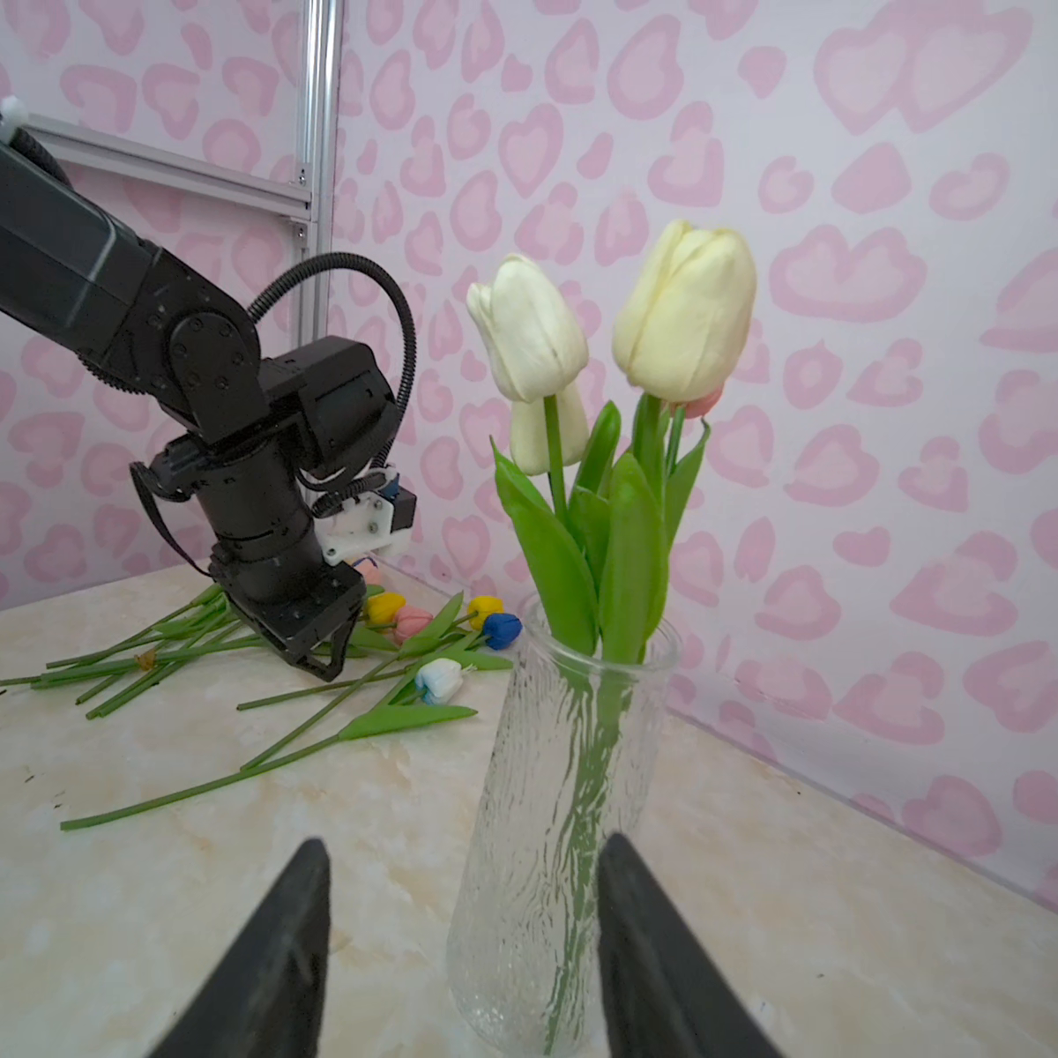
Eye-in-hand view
Input: Suppose one were moved onto the camera's line of sight to the other, both keeping their distances. Which of the vase @ <580, 714> or the stem @ <92, 821> would be blocked? Return JSON.
Output: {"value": "the stem"}
Input: If a printer prints this photo starting from its top edge, which of the short cream tulip @ <527, 446> or the vase @ <580, 714> gets printed first? Return JSON.
Output: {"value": "the short cream tulip"}
Input: Suppose a toy car drives from the stem @ <92, 821> straight to the photo's left side. Does it have to cross the middle of the photo? Return JSON.
Output: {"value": "no"}
Input: If this photo were converted to a disparity image with closer points shown lighter, which would be darker, the stem @ <92, 821> or the vase @ <580, 714>? Return JSON.
Output: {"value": "the stem"}
Input: Is the stem @ <92, 821>'s center x pixel coordinate greater than the white tulip @ <680, 332>'s? Return JSON.
Output: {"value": "no"}
Input: Using top-left origin pixel coordinates, which of the vase @ <580, 714> or the white tulip @ <680, 332> has the minimum vertical coordinate? Return JSON.
Output: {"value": "the white tulip"}
